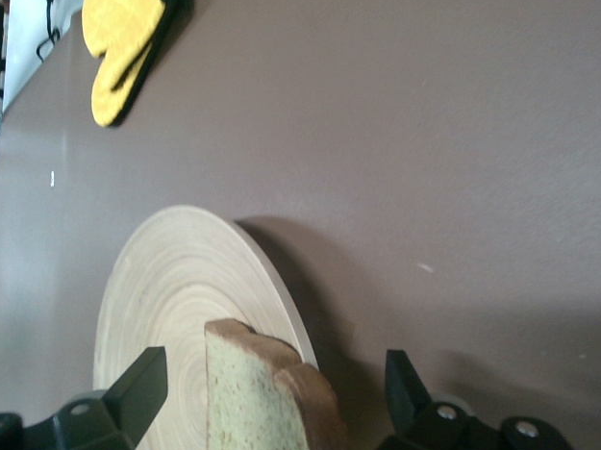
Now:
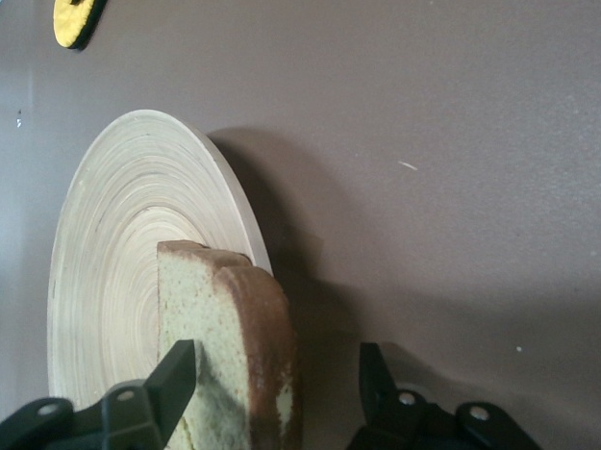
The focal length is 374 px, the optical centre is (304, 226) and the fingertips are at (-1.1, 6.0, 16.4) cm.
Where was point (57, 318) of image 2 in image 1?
[102, 381]
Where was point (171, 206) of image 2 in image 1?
[213, 285]
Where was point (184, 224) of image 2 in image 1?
[226, 303]
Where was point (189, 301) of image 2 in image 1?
[246, 386]
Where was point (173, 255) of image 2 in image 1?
[225, 340]
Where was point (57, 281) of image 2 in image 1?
[102, 346]
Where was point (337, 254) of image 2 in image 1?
[367, 337]
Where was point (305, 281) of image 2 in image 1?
[339, 358]
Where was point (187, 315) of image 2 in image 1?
[244, 399]
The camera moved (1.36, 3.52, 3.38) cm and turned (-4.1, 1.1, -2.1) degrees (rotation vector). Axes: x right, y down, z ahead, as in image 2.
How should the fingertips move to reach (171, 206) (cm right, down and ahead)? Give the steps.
Same point in image 1: (213, 285)
Lens distortion: small
With the camera's turn undone = (213, 285) rotated by (4.1, -1.1, 2.1) degrees = (205, 255)
Shift in y = 255 - 206 = 49 px
Pixels from centre = 255 - 226 = 29 px
Depth = (focal length · move down - pixels from centre · move ahead) / shift = (374 · 3.52 - 29 · 3.38) / 49 = (1316.48 - 98.02) / 49 = 1218.46 / 49 = 24.9 cm
Right of the camera = (x - centre x) · depth / focal length = (171 - 304) · 24.9 / 374 = -8.9 cm
Down from the camera = (y - centre y) · depth / focal length = (206 - 226) · 24.9 / 374 = -1.3 cm
Offset = (right, down, depth) - fingertips = (-8.9, -1.3, 24.9) - (-1.1, 6.0, 16.4) = (-7.8, -7.3, 8.5) cm
Between the fingers? no
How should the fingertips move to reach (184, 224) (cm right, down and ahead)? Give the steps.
Same point in image 1: (226, 303)
Lens distortion: small
With the camera's turn undone = (226, 303) rotated by (4.1, -1.1, 2.1) degrees = (217, 273)
Shift in y = 273 - 224 = 49 px
Pixels from centre = 273 - 226 = 47 px
Depth = (focal length · move down - pixels from centre · move ahead) / shift = (374 · 3.52 - 47 · 3.38) / 49 = (1316.48 - 158.86) / 49 = 1157.62 / 49 = 23.6 cm
Right of the camera = (x - centre x) · depth / focal length = (184 - 304) · 23.6 / 374 = -7.6 cm
Down from the camera = (y - centre y) · depth / focal length = (224 - 226) · 23.6 / 374 = -0.1 cm
Offset = (right, down, depth) - fingertips = (-7.6, -0.1, 23.6) - (-1.1, 6.0, 16.4) = (-6.5, -6.1, 7.2) cm
Between the fingers? no
